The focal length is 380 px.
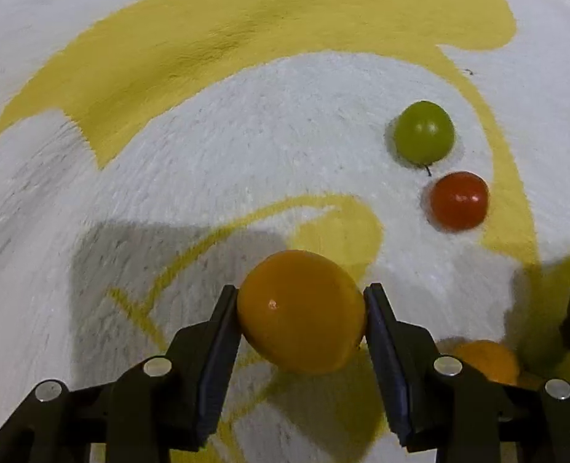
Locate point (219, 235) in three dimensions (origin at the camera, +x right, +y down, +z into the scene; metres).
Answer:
(-0.028, 0.002, 0.160)

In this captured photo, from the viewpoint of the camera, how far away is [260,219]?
0.163 metres

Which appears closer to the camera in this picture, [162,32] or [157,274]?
[157,274]

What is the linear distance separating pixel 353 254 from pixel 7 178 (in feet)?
0.566

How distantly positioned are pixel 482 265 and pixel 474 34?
5.96 inches

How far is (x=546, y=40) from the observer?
208mm

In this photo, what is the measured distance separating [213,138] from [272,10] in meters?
0.087

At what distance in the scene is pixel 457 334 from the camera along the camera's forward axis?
158mm

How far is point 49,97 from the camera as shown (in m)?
0.160

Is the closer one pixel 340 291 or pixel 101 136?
pixel 340 291

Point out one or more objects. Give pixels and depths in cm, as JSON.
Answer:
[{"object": "green tomato", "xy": [424, 132], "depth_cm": 15.6}, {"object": "orange fruit", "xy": [299, 312], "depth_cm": 10.2}, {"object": "red tomato", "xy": [459, 199], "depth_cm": 15.2}]

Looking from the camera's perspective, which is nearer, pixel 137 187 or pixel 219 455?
pixel 219 455

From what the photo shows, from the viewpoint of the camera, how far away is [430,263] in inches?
6.50

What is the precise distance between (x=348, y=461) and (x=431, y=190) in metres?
0.127

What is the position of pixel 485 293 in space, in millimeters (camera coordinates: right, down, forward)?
(96, 32, 163)

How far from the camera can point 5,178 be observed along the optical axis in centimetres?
15.0

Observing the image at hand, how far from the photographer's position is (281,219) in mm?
164

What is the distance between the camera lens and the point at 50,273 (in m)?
0.146
